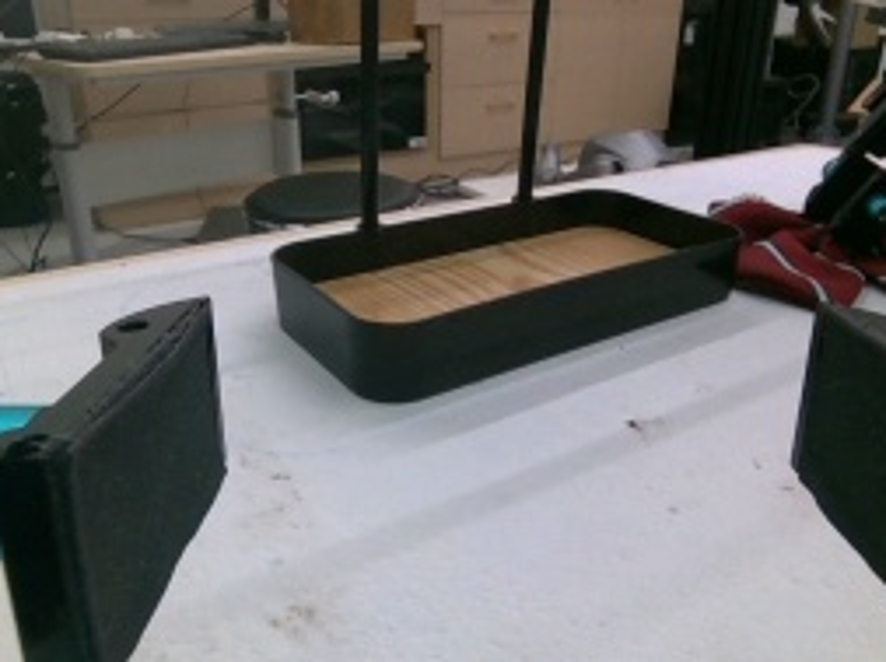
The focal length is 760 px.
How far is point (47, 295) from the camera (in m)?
0.35
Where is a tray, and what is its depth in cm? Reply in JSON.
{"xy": [453, 327], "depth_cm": 26.1}
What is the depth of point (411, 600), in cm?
18.1
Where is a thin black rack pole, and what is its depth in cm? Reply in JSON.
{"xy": [530, 155], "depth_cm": 38.3}
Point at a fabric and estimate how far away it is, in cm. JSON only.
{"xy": [796, 267], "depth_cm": 36.1}
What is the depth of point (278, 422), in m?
0.25
